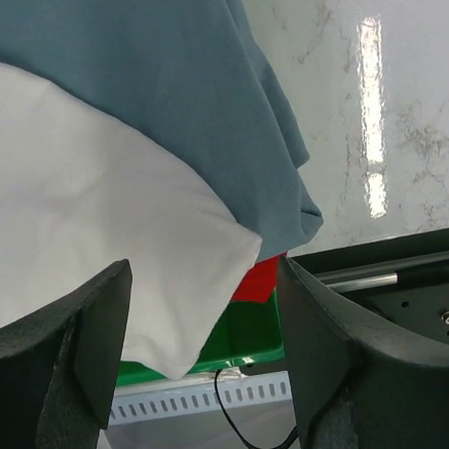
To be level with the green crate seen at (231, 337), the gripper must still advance 4.8cm.
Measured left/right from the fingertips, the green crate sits 2.2cm right.
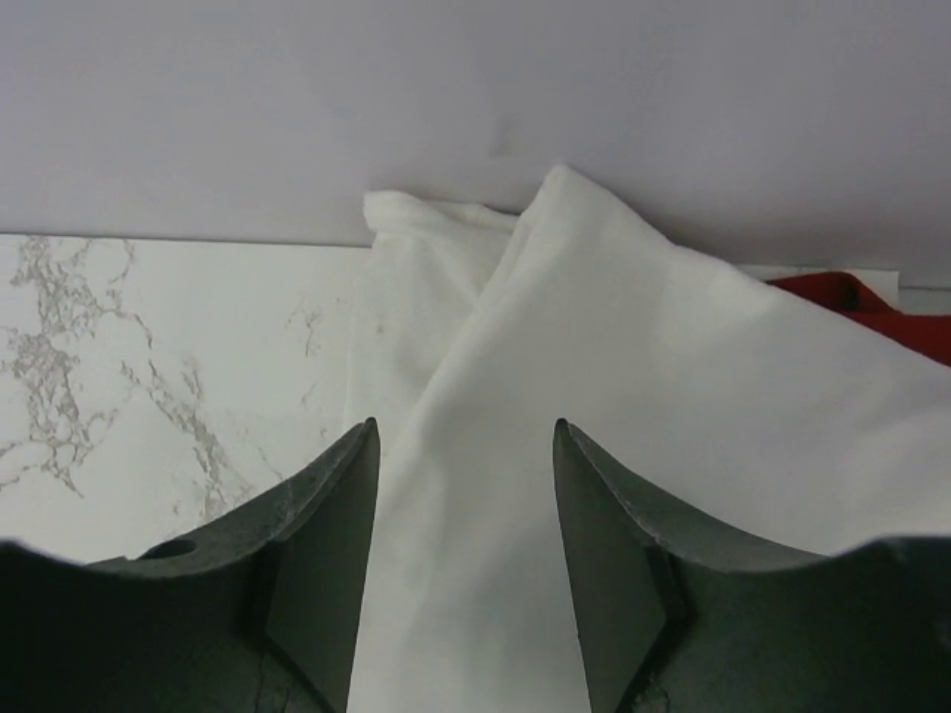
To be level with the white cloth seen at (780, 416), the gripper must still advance 2.1cm.
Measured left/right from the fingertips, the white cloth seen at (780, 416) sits 9.8cm right.
